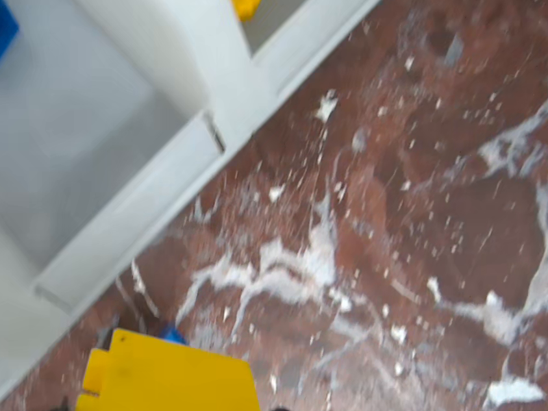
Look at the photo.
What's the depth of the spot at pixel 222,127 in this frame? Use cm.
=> 18.1
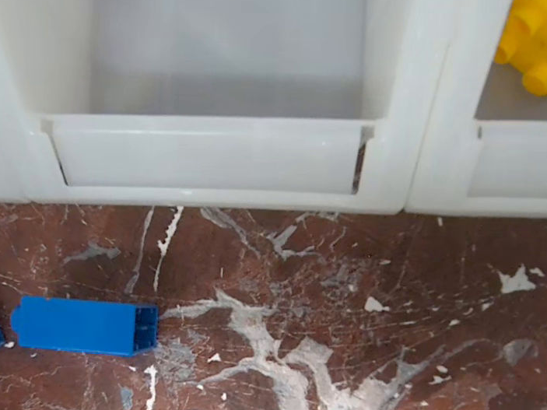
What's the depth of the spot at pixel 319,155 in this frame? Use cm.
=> 15.9
